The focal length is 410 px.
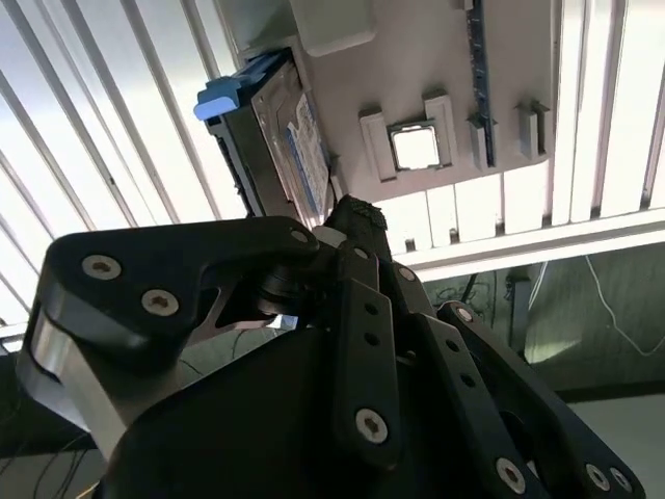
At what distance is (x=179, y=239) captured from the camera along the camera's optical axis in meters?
0.09

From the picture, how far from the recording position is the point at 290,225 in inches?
4.48

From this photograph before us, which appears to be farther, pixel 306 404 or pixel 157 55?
pixel 157 55

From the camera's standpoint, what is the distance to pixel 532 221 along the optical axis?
0.36m

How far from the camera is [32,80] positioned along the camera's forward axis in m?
0.31

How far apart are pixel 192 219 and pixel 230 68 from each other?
137mm

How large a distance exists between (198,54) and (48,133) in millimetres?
145

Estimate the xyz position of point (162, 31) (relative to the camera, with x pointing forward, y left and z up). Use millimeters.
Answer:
(286, 118, 151)

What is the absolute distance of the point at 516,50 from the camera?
279mm

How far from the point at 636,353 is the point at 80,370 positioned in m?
1.97

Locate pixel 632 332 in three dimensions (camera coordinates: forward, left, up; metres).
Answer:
(1.507, -1.116, -0.313)

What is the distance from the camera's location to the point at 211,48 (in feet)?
0.96

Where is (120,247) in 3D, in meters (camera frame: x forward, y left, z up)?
(0.078, 0.040, 0.000)

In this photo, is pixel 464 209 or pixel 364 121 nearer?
pixel 364 121

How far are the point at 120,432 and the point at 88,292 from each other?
2.3cm

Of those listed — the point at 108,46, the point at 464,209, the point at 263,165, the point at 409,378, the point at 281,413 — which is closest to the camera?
the point at 281,413

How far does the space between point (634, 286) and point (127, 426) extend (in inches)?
67.91

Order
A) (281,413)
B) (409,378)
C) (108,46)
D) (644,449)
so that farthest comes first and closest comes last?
(644,449)
(108,46)
(409,378)
(281,413)

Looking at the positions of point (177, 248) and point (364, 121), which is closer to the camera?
point (177, 248)

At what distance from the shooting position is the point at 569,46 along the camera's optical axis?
11.19 inches

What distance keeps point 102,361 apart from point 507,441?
7.2cm

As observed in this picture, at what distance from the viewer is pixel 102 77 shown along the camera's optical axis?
304 millimetres

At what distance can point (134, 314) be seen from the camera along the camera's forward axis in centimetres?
6.8
